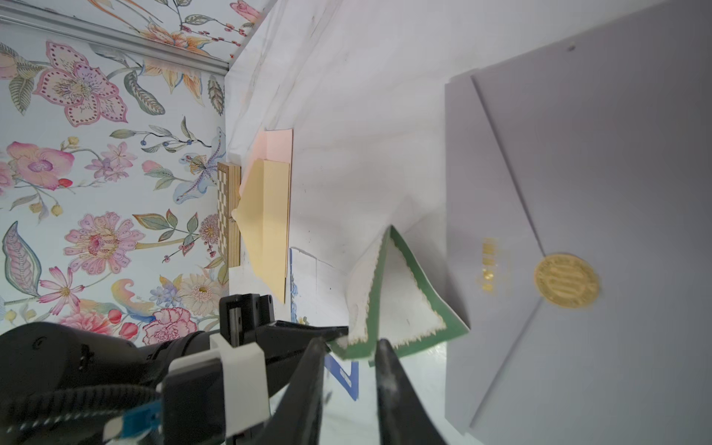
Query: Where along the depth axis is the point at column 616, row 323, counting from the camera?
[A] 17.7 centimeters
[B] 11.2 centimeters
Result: B
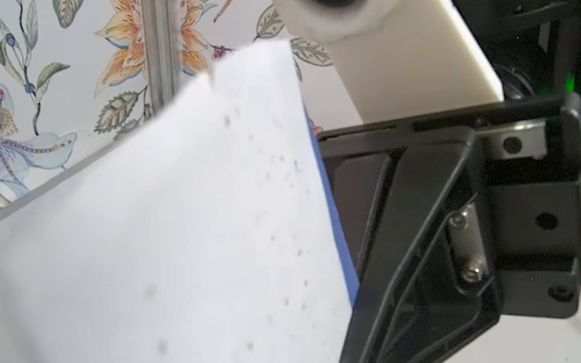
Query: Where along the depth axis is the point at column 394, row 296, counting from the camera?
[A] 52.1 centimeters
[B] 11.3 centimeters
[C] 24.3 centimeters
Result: B
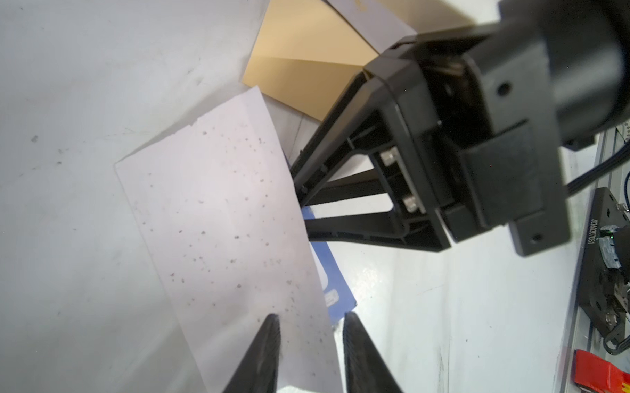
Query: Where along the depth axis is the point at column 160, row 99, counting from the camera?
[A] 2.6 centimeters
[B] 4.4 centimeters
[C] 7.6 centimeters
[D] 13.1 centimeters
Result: D
